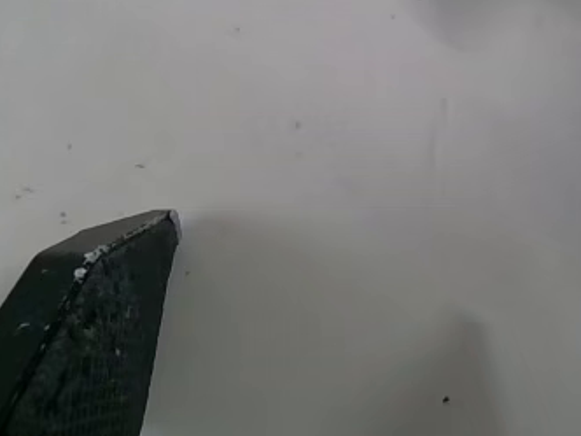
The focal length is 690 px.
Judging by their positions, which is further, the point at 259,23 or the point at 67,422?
the point at 259,23

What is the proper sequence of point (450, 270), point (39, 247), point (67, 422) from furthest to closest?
point (450, 270), point (39, 247), point (67, 422)

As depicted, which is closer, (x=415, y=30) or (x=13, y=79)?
(x=13, y=79)

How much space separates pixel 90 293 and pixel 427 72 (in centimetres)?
8.4

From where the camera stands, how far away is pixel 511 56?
142mm

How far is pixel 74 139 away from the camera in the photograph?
0.10m

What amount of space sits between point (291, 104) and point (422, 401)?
0.177 feet

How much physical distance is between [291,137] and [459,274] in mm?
37

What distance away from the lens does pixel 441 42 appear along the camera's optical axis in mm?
137

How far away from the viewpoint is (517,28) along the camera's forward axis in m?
0.15

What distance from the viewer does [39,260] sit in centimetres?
7.8

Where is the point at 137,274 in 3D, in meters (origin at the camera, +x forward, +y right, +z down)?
(0.088, -0.019, 0.007)

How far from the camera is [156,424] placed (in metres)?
0.09

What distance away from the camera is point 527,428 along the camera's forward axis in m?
0.11

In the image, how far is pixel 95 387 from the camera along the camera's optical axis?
0.07m

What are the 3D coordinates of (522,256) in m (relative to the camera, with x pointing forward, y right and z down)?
(0.124, 0.042, 0.007)

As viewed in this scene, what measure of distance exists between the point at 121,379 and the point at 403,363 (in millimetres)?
46

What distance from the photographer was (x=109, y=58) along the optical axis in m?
0.11

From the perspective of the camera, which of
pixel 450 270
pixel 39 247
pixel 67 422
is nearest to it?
pixel 67 422

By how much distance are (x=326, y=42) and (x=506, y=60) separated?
41 millimetres

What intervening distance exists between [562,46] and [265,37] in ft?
0.23

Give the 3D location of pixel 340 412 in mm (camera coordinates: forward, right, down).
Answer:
(103, 7, 29)

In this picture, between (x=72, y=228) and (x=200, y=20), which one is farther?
(x=200, y=20)
